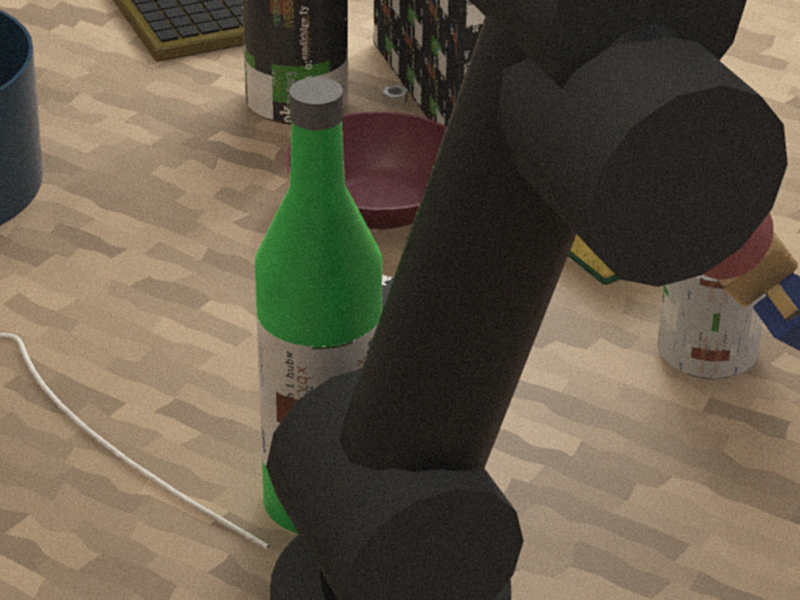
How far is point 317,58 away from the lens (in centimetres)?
163.9

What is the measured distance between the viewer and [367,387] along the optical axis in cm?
108.9

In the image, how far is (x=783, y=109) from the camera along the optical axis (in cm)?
170.9

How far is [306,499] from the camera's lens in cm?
111.9

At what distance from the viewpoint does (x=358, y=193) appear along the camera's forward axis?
5.193ft

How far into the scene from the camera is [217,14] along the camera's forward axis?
180.2cm

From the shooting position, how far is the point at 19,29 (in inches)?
61.93

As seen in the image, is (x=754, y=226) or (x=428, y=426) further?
(x=428, y=426)

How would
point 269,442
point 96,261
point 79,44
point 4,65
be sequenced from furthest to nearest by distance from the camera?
point 79,44 → point 4,65 → point 96,261 → point 269,442

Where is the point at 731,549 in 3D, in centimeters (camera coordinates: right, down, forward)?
(20.9, 15.7, 125.5)

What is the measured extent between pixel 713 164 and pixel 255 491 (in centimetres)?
46.8

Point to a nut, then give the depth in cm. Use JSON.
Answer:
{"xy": [395, 96], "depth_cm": 169.8}

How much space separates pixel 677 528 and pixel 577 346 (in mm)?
200

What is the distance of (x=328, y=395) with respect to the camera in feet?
3.749

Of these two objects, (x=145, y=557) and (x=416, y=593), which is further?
(x=145, y=557)

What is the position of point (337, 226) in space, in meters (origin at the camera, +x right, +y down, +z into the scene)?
(-0.036, -0.042, 1.146)

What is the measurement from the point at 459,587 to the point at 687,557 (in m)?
0.198

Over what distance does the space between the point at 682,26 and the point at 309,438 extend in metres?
0.329
